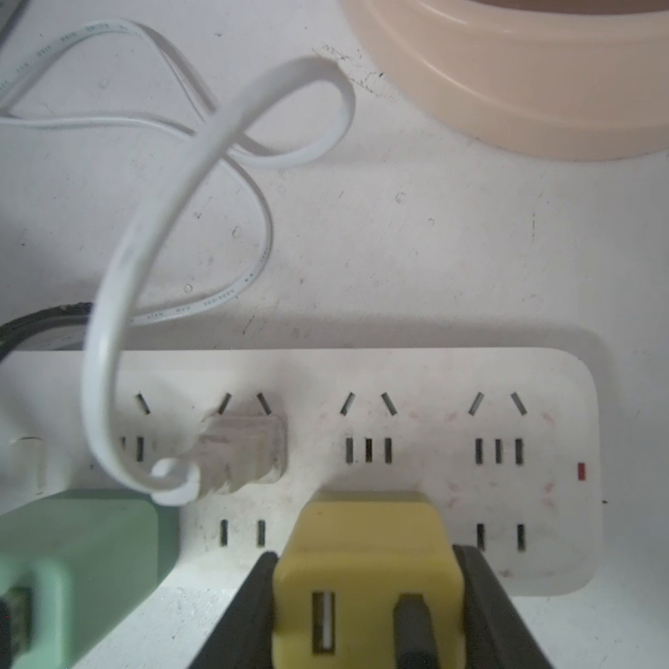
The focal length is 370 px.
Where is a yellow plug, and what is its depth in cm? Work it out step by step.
Position in the image: (369, 551)
Endpoints: (273, 581), (463, 581)
Size in the image = 463 - 273 = 190 px
True size ≈ 4.1 cm
Depth = focal length · true size / size in the image = 370 · 4.1 / 190 = 8.0 cm
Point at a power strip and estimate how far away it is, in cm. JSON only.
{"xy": [469, 426], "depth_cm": 12.6}
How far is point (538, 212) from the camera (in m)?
0.151
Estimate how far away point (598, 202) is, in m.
0.150
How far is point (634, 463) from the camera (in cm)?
14.5
